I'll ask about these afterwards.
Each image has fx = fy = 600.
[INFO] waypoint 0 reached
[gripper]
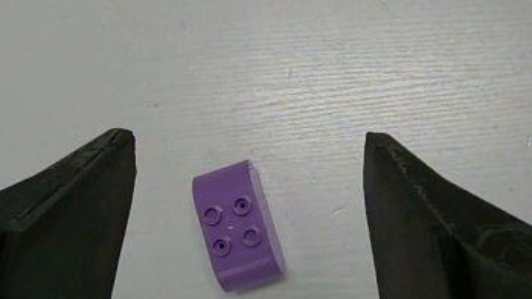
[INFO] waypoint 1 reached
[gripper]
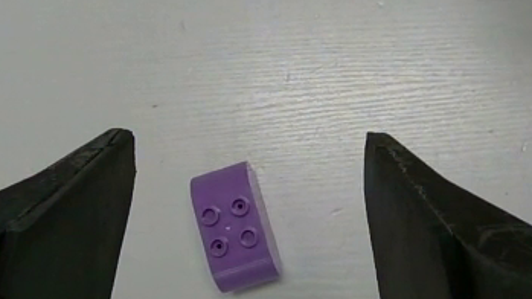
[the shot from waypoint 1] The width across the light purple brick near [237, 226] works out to 3.4 centimeters.
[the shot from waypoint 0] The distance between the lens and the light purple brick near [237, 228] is 29.9 centimeters.
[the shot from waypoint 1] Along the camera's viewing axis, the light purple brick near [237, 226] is 30.1 centimeters out.
